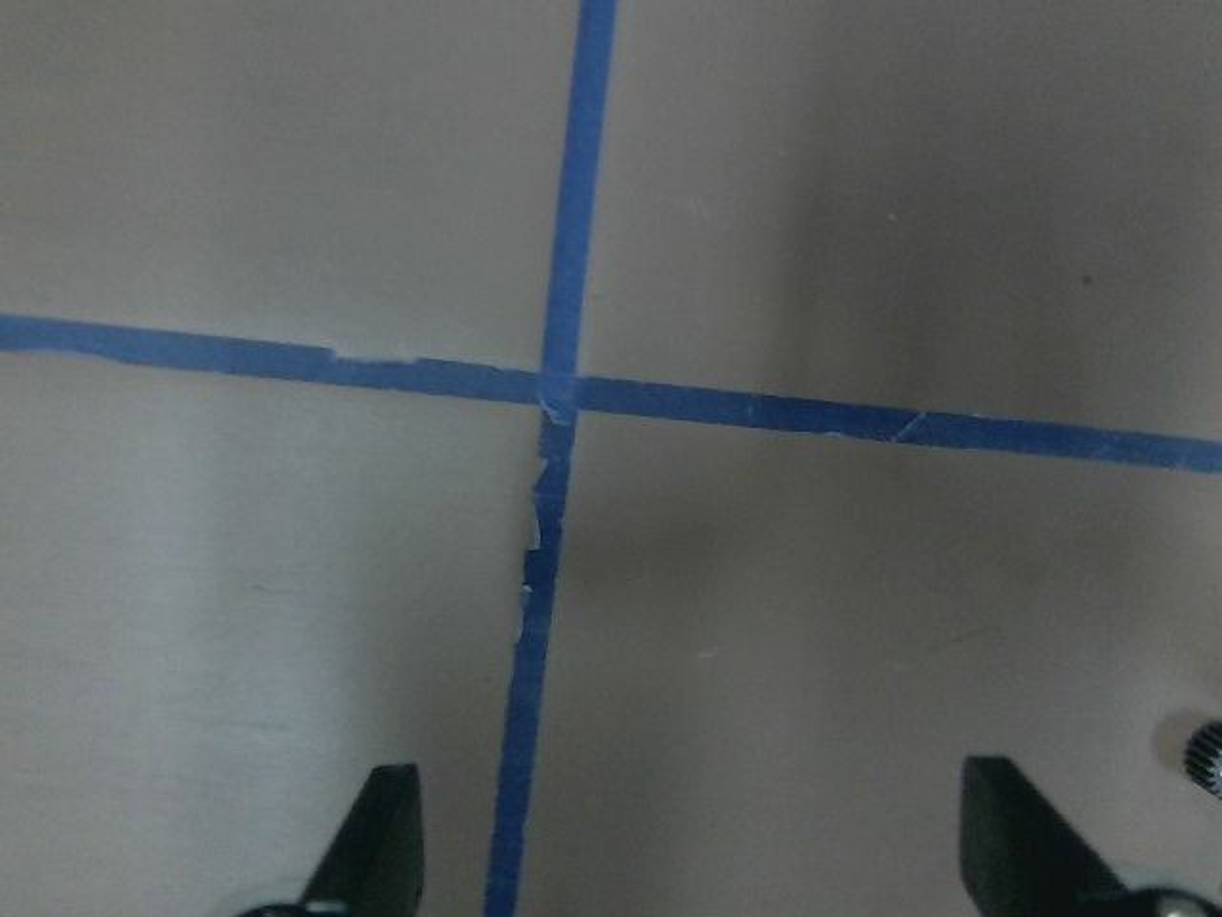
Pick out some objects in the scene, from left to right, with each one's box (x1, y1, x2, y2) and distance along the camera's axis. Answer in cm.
1. blue tape: [0, 315, 538, 405], 23.1 cm
2. blue tape: [485, 0, 617, 917], 24.2 cm
3. blue tape: [579, 376, 1222, 474], 24.5 cm

